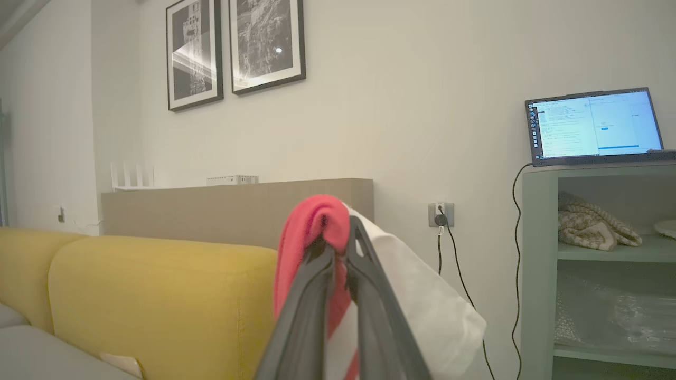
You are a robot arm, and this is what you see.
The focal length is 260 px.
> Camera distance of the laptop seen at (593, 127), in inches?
about 28.2 inches
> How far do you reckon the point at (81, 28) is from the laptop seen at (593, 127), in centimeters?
about 256.4 centimeters
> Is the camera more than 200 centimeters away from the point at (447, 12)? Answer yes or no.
no
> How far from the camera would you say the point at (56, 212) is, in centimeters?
about 168.0 centimeters
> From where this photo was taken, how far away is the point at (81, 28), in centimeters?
about 145.8 centimeters
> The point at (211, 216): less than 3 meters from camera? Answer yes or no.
yes
